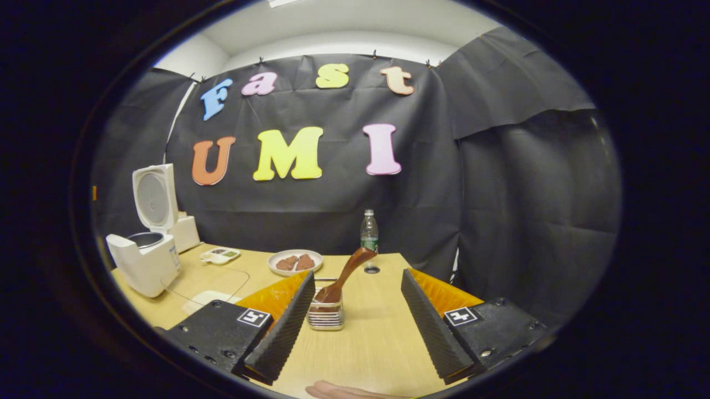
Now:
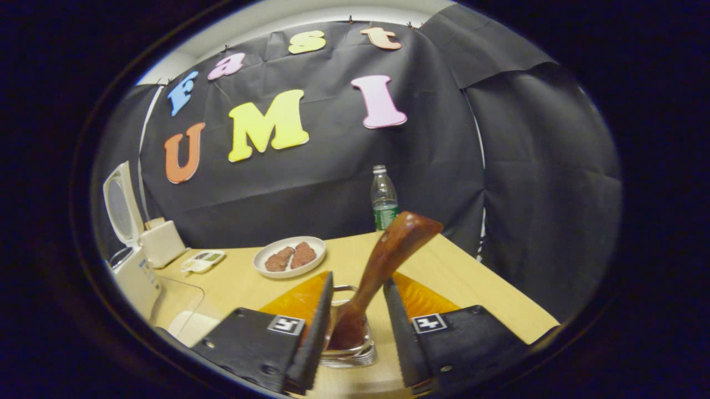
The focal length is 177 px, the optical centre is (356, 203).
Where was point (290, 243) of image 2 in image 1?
[296, 253]
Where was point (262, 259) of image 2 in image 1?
[274, 261]
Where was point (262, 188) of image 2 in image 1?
[278, 207]
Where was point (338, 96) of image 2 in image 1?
[350, 140]
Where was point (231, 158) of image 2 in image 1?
[255, 177]
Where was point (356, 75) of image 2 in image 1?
[369, 121]
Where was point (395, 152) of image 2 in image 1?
[387, 195]
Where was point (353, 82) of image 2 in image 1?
[364, 128]
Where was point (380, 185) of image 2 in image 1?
[367, 223]
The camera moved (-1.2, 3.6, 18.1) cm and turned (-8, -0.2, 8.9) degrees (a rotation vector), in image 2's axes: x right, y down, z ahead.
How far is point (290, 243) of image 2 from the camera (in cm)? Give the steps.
Match in image 1: (296, 253)
Lens distortion: too large to triangulate
Estimated depth ≈ 50.0 cm
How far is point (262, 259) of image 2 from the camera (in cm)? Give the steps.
Match in image 1: (274, 261)
Lens distortion: too large to triangulate
Estimated depth ≈ 40.8 cm
